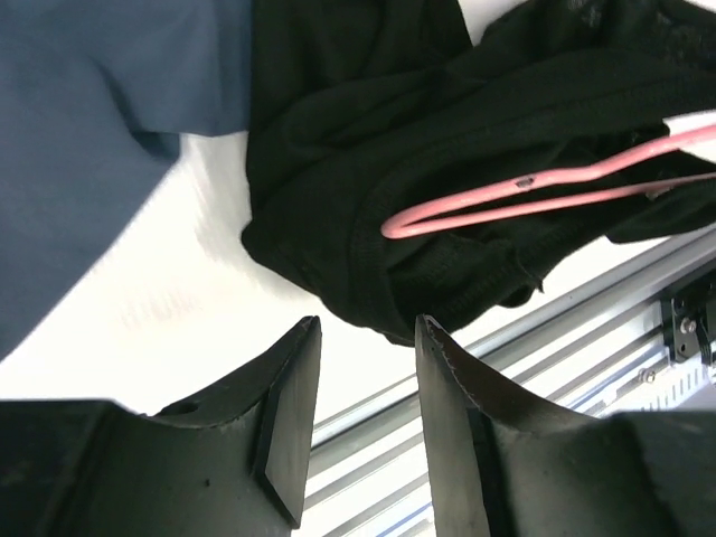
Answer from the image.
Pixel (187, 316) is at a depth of 20.2 cm.
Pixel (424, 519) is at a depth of 28.4 cm.
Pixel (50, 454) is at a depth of 3.2 cm.
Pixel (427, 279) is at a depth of 19.4 cm.
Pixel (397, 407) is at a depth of 26.6 cm.
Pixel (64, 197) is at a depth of 15.9 cm.
